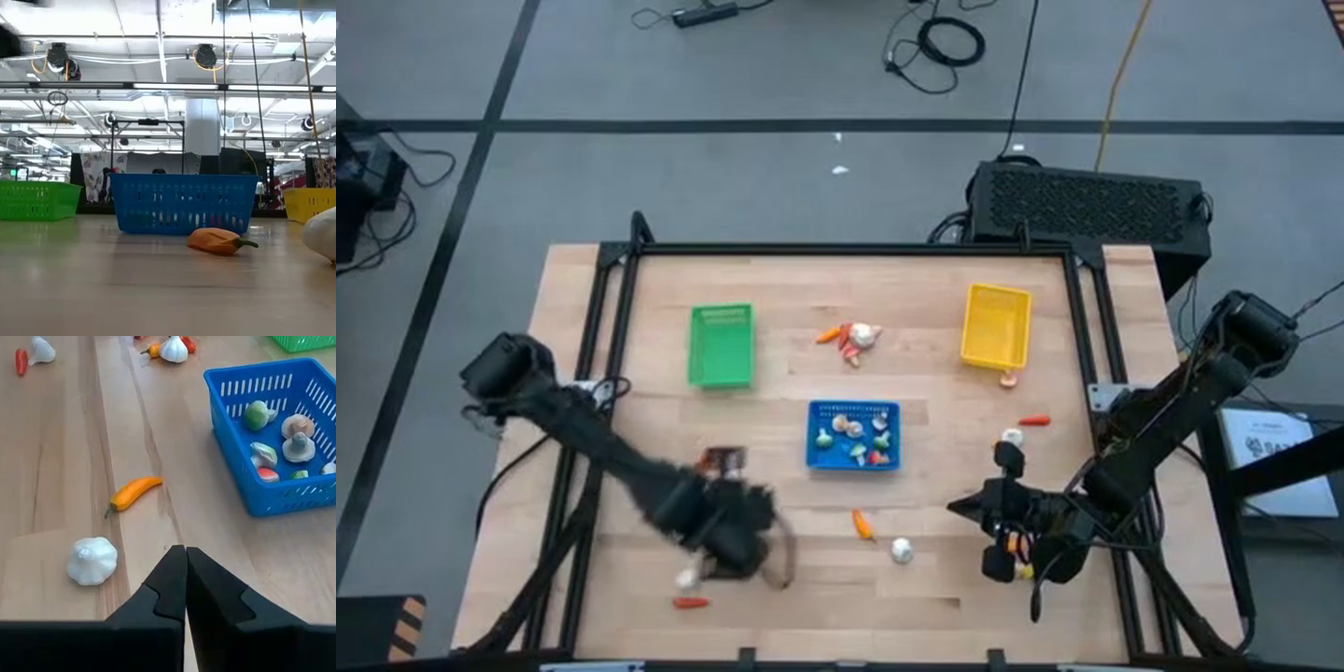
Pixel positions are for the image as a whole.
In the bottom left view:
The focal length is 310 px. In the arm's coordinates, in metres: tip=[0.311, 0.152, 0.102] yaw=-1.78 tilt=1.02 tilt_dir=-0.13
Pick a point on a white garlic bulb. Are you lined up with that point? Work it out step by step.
White garlic bulb: pixel (90, 561)
Where the gripper would land if it went straight down: (195, 639)
Offset right in the picture: about -0.068 m
Offset up in the picture: about 0.045 m
Picture right, in the arm's axes = (cos(yaw), sin(yaw)) = (cos(-1.78), sin(-1.78)) = (-0.208, -0.978)
Picture up, in the arm's axes = (-sin(yaw), cos(yaw)) = (0.978, -0.208)
Move = offset right * picture right + offset up * picture up = -0.068 * (-0.208, -0.978) + 0.045 * (0.978, -0.208) = (0.058, 0.057) m
New position = tip + move = (0.311, 0.152) + (0.058, 0.057) = (0.369, 0.209) m
Length of the move = sqrt(0.058^2 + 0.057^2) = 0.081 m
Lined up (within 0.02 m)? 0.081 >= 0.02, so no
